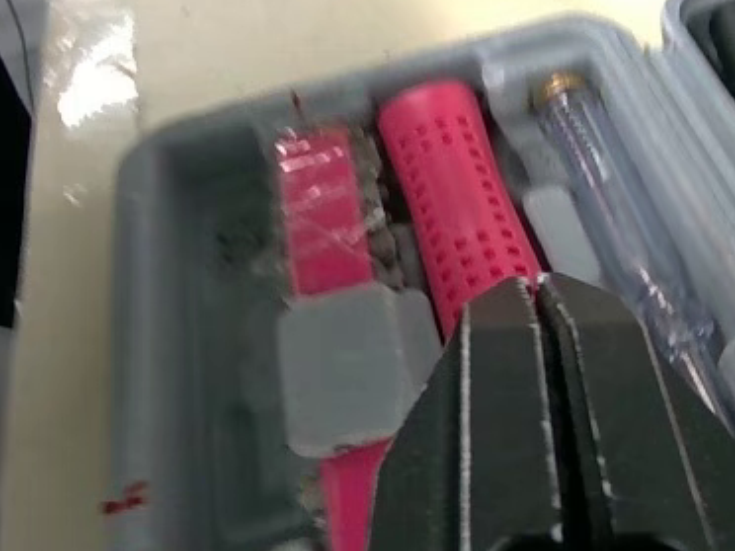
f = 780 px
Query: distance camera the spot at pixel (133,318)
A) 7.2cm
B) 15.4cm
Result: B
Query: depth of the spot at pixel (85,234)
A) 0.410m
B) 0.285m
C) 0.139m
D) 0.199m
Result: D
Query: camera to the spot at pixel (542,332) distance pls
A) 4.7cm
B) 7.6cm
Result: B
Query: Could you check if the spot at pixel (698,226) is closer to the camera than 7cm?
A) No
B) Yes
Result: A
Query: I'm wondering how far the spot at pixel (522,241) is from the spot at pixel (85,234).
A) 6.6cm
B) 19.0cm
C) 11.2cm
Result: C
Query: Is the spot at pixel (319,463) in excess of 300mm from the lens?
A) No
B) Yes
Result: A
